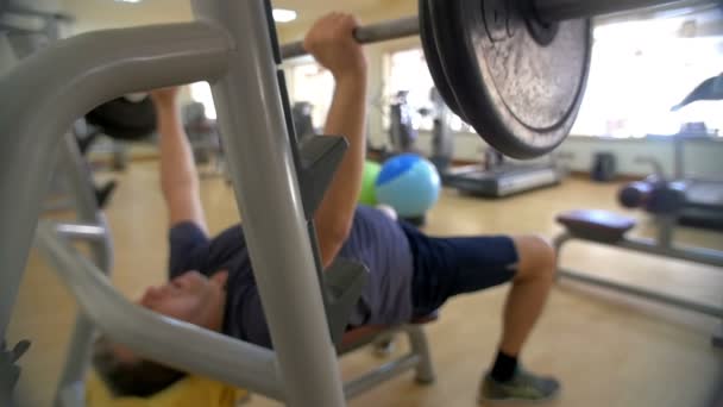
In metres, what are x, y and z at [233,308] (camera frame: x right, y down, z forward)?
(-0.26, 0.22, 0.96)

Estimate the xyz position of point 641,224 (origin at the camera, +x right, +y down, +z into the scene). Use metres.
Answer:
(1.62, 0.12, 2.69)

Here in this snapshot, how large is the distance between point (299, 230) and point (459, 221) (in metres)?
2.68

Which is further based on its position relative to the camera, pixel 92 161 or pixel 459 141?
pixel 92 161

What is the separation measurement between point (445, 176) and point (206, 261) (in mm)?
3054

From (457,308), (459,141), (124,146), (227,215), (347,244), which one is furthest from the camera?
(124,146)

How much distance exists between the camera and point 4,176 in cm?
25

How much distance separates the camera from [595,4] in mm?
495

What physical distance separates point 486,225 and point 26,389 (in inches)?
101

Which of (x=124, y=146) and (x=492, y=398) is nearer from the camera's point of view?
(x=492, y=398)

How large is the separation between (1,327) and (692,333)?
6.14ft

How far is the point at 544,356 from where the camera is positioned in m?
1.48

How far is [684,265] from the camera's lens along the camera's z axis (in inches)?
81.1

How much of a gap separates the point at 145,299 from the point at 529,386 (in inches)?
38.8

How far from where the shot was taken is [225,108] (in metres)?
0.36

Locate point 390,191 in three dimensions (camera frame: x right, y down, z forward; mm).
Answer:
(165, -71, 2633)

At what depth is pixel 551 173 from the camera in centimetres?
394

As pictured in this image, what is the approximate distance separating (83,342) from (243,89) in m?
0.99

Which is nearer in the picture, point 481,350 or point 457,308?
point 481,350

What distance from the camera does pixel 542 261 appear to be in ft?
3.58

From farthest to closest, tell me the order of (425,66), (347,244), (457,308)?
1. (457,308)
2. (347,244)
3. (425,66)

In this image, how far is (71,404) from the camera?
96 cm

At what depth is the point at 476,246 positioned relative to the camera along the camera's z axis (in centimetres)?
104
